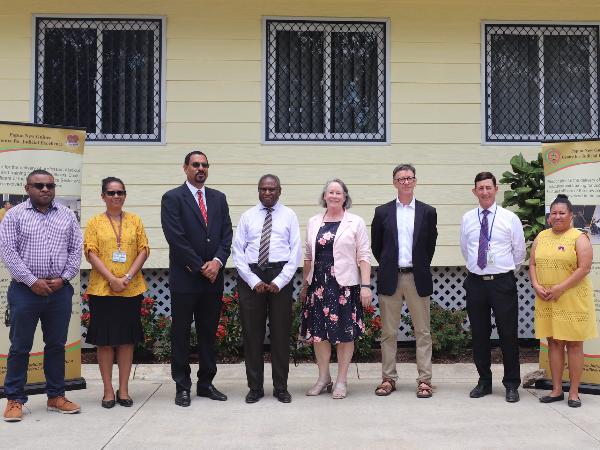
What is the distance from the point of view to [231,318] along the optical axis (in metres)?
6.63

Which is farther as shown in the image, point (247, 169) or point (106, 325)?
point (247, 169)

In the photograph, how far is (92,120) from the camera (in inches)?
280

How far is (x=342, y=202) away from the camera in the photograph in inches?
208

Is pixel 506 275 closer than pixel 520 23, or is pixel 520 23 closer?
pixel 506 275

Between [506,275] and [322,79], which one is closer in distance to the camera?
[506,275]

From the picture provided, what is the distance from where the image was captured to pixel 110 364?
16.4 feet

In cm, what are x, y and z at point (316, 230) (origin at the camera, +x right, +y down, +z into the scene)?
(14, 5, 527)

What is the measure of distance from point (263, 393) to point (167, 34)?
4293mm

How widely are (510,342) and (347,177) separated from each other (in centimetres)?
271

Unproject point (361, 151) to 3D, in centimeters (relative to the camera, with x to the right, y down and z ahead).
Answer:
(73, -87, 704)

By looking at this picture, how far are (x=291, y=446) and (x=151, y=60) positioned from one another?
4958 millimetres

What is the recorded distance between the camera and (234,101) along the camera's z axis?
7020 millimetres

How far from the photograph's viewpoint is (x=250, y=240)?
515 cm

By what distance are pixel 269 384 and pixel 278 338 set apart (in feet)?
2.92

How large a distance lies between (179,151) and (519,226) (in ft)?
12.6

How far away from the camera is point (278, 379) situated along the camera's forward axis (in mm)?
5140

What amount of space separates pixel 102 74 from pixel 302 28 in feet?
8.10

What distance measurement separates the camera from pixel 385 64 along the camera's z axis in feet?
23.6

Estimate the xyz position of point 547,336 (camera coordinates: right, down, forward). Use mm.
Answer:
(2113, 952, 5110)

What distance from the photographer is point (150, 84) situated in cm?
712
